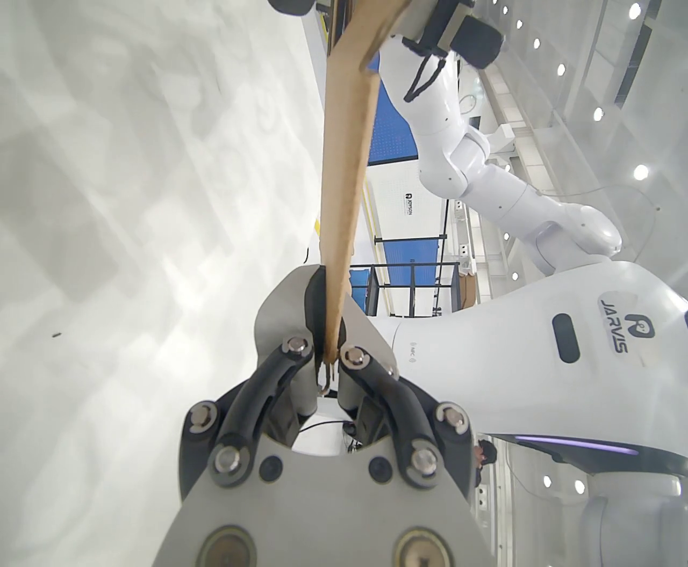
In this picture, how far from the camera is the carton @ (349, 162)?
roughly 65 mm

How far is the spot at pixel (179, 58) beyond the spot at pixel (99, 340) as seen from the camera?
roughly 52 mm

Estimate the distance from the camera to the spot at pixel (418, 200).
roughly 3560 mm

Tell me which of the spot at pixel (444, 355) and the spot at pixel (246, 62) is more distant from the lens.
the spot at pixel (444, 355)

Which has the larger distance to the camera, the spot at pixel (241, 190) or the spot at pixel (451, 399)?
the spot at pixel (451, 399)

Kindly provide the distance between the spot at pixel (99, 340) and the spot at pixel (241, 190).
roughly 218 mm

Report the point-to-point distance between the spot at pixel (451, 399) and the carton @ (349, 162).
roughly 471 mm

